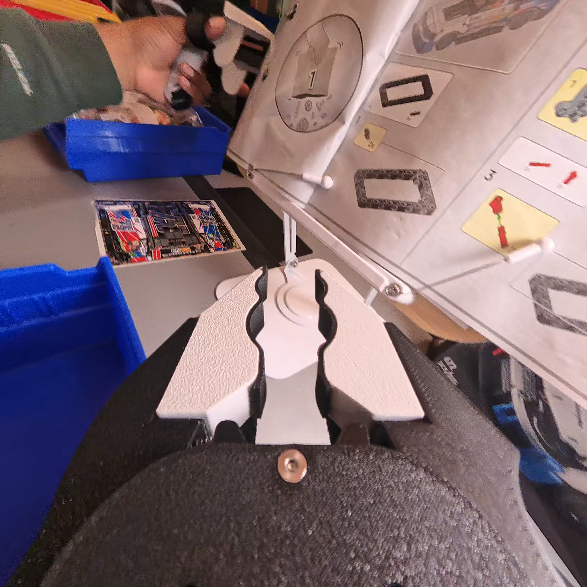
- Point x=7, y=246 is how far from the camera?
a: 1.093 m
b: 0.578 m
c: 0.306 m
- c: 0.306 m
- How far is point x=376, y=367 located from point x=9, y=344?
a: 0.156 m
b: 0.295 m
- b: 0.295 m
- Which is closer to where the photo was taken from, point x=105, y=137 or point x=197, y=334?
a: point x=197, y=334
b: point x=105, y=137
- a: point x=197, y=334
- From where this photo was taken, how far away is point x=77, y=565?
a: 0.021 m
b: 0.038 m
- b: 0.038 m
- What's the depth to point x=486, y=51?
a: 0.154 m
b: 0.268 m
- a: 0.154 m
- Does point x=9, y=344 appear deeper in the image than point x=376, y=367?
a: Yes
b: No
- a: Yes
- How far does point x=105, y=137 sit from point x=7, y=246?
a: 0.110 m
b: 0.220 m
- b: 0.220 m
